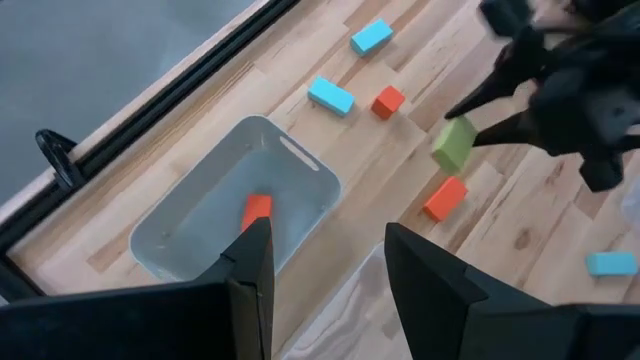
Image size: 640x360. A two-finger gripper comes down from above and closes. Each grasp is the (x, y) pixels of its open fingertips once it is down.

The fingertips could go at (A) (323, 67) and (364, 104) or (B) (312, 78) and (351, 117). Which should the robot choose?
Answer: B

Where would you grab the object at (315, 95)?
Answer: [[321, 112], [339, 84]]

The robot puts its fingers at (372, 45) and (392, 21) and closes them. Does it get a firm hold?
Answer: No

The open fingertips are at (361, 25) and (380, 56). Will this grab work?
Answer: Yes

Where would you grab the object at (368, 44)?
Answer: [[359, 28], [380, 53]]

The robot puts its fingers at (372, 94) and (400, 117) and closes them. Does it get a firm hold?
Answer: Yes

